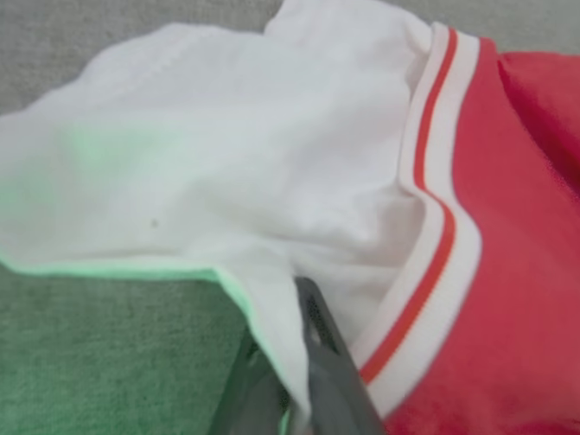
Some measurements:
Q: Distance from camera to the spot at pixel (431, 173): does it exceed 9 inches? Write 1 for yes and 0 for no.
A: 0
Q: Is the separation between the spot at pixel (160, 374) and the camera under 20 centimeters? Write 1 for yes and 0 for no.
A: 1
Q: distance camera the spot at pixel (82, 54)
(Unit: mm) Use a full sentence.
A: The distance between the lens and the spot at pixel (82, 54) is 109 millimeters.
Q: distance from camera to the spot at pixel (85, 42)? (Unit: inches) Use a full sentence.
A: The depth of the spot at pixel (85, 42) is 4.4 inches.
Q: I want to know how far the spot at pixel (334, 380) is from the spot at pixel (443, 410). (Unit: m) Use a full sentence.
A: The Euclidean distance from the spot at pixel (334, 380) to the spot at pixel (443, 410) measures 0.046 meters.
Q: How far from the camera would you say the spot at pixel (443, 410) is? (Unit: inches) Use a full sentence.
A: The camera is separated from the spot at pixel (443, 410) by 3.9 inches.
